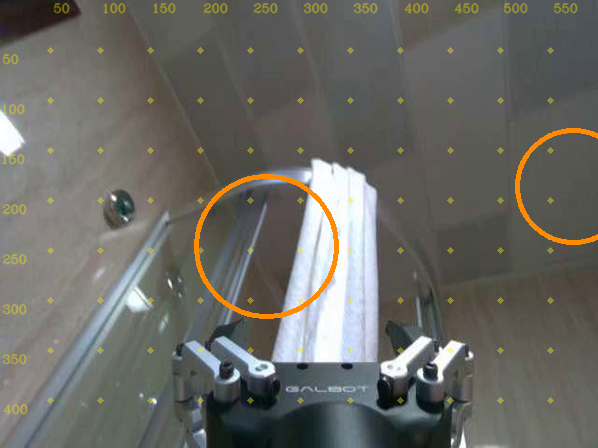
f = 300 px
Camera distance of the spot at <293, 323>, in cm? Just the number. 52.4
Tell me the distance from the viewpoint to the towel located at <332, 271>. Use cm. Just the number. 62.1
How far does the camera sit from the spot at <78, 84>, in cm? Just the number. 91.6
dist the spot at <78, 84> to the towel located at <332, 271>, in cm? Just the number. 88.9
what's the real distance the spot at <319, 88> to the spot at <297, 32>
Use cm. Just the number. 16.3
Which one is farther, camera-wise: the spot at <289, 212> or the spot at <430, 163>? spot at <430, 163>
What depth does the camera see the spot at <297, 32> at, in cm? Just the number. 105.6
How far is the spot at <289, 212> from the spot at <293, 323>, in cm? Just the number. 53.2
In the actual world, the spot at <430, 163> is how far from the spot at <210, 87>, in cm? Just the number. 89.7
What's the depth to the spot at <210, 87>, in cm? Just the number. 121.3
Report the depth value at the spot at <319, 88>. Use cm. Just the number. 113.6
